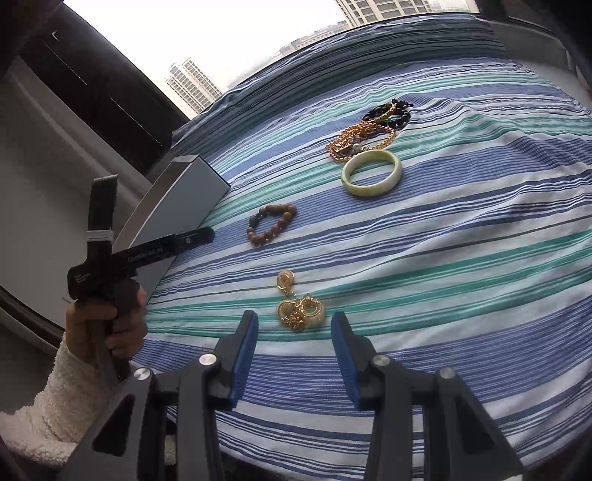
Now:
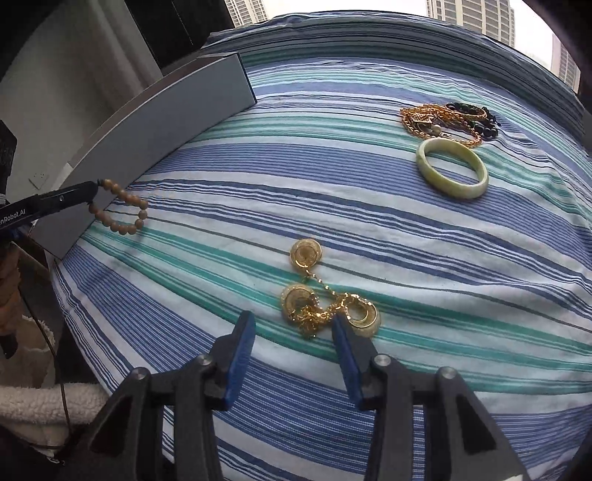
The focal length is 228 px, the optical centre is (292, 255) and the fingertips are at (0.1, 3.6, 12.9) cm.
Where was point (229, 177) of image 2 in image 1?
[229, 251]
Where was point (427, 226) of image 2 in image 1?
[359, 228]
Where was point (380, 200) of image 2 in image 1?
[324, 227]
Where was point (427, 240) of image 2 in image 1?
[360, 238]
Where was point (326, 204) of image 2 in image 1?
[290, 245]
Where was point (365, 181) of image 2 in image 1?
[311, 218]
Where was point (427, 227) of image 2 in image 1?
[358, 229]
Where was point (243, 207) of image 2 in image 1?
[243, 268]
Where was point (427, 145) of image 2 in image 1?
[346, 168]
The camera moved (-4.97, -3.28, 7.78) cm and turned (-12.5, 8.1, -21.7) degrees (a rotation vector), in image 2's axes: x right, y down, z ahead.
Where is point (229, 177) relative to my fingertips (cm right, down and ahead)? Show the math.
In image 1: (229, 251)
Lens distortion: too large to triangulate
Estimated depth ~ 22.4 cm
Right of the camera ~ -6.6 cm
Down from the camera ~ -8.3 cm
From the fingertips = (right, down, depth) - fingertips = (-6.6, -8.3, 22.4) - (0.1, 3.6, 12.9) = (-6.7, -11.9, 9.5) cm
Between the fingers? no
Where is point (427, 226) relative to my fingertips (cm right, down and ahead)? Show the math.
In image 1: (359, 228)
Lens distortion: too large to triangulate
Estimated depth ~ 14.8 cm
Right of the camera ~ 10.1 cm
Down from the camera ~ -2.1 cm
From the fingertips = (right, down, depth) - fingertips = (10.1, -2.1, 14.8) - (0.1, 3.6, 12.9) = (10.0, -5.7, 1.9) cm
Between the fingers? no
